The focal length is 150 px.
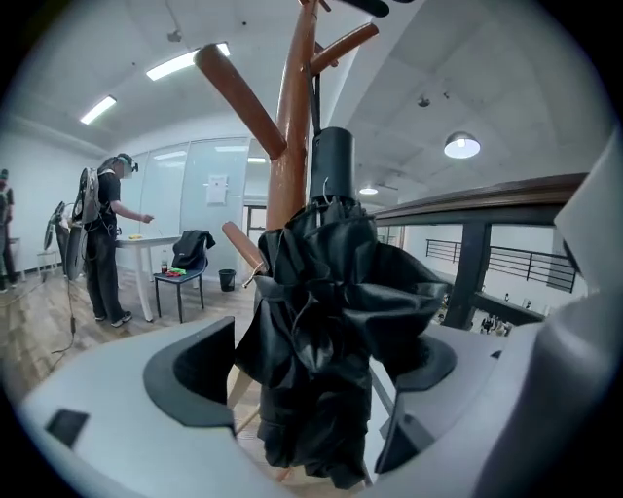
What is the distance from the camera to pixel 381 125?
8.398 feet

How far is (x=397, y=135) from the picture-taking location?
2718mm

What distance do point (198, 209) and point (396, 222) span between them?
2.68 meters

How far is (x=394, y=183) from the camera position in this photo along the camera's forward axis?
14.572 feet

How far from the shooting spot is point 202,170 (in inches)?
77.03

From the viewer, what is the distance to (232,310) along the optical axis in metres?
1.43

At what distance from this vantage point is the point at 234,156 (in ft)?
6.60

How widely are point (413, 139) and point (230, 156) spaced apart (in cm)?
403.7

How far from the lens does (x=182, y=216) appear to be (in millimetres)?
1993

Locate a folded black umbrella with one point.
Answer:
[321,322]

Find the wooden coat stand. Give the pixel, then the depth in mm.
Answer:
(292, 126), 101 mm

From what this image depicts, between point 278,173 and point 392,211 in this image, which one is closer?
point 278,173

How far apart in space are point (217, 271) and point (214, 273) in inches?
2.66

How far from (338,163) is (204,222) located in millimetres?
2633

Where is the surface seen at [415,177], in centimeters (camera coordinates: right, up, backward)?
(365.3, 245.5, -420.5)

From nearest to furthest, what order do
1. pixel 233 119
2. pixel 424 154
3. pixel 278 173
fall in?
pixel 278 173, pixel 233 119, pixel 424 154

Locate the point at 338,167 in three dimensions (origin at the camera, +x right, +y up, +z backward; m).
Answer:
(0.017, 0.049, -0.082)

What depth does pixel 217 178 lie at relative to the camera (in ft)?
6.60

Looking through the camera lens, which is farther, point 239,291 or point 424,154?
point 424,154
